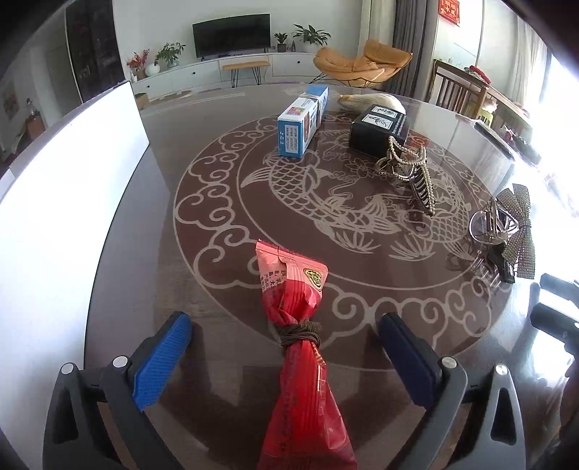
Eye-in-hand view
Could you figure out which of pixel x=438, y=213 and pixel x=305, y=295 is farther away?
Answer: pixel x=438, y=213
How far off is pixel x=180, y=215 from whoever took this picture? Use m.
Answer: 0.161 meters
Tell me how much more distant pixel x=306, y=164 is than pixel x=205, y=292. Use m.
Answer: 0.071 meters
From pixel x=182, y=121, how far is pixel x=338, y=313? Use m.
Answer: 0.343 meters
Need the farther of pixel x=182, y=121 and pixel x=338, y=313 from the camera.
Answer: pixel x=182, y=121
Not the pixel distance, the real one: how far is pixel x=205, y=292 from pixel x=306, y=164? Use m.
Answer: 0.144 meters
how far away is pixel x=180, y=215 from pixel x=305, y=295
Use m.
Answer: 0.121 meters
